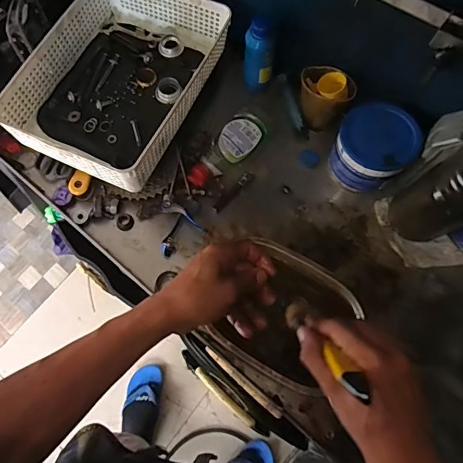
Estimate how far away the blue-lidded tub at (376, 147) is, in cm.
60.7
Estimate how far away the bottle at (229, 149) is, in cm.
66.2
